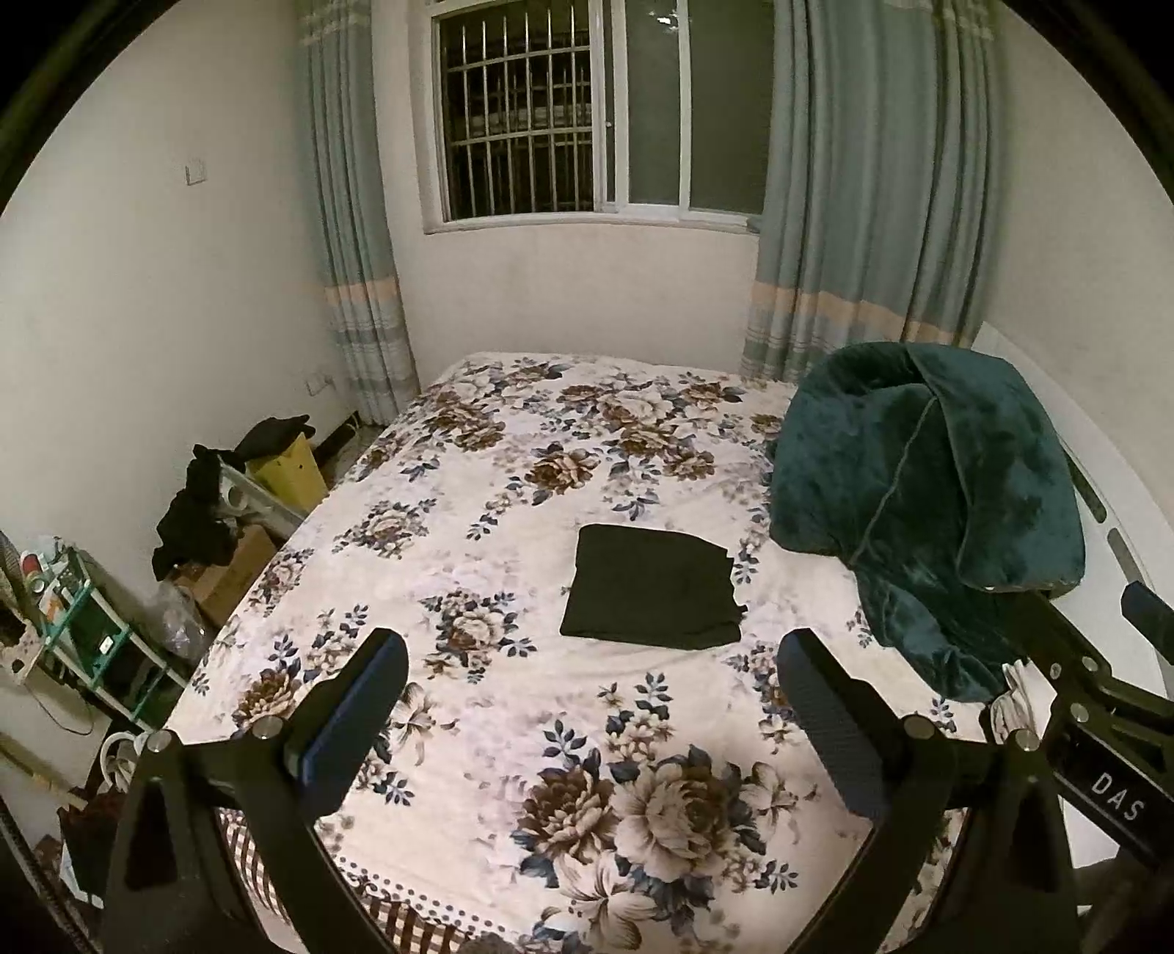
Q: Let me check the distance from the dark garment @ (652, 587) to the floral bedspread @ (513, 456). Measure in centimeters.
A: Roughly 54.0 cm.
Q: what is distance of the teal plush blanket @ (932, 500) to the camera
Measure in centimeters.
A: Roughly 78.8 cm.
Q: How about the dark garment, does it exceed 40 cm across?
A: No.
